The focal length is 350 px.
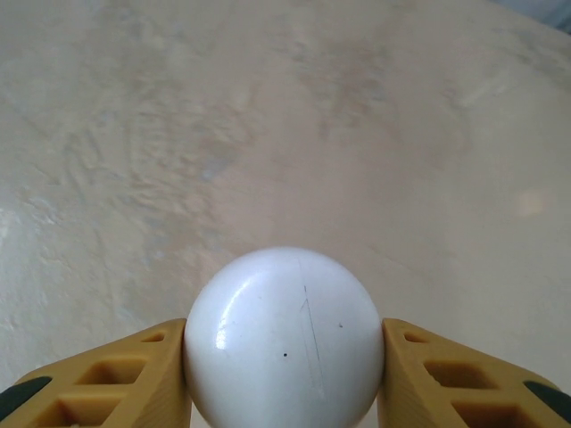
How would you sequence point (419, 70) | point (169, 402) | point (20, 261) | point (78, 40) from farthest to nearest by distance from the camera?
point (419, 70) > point (78, 40) > point (20, 261) > point (169, 402)

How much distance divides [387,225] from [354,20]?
0.727 feet

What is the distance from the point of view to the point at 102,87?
0.24m

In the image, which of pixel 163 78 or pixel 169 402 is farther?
pixel 163 78

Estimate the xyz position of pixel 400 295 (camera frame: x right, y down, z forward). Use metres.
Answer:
(0.085, 0.061, 0.256)

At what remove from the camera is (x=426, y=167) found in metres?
0.31

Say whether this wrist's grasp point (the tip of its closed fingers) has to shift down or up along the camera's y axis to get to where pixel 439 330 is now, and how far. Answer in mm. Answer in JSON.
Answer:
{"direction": "down", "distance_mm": 53}

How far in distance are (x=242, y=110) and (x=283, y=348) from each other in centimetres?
22.5

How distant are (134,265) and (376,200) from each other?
0.602 ft

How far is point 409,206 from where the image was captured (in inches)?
11.41

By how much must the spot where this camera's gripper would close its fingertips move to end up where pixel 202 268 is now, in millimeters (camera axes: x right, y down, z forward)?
(-50, 1, 124)

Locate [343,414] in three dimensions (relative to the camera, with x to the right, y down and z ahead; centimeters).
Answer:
(1.3, 4.4, 7.6)

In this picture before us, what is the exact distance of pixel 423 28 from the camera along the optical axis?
39.1 centimetres

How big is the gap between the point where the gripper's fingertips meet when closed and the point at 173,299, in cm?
13.1

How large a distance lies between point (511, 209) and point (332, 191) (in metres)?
0.19

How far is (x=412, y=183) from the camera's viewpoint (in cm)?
30.0

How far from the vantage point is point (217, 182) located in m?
0.24

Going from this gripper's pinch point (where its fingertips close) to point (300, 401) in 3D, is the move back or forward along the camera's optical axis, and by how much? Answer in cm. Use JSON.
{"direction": "back", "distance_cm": 2.0}

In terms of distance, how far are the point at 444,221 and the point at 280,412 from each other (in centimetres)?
26.4

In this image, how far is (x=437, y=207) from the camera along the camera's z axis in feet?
0.98

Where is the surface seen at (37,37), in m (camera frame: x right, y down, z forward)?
(-0.168, -0.119, 0.238)

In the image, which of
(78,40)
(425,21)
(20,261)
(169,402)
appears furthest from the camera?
(425,21)

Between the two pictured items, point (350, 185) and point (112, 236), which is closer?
point (112, 236)

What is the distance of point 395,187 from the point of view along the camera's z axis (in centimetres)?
29.2

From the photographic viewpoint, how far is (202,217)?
9.03 inches

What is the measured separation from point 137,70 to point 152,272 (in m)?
0.15

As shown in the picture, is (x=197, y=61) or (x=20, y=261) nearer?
(x=20, y=261)
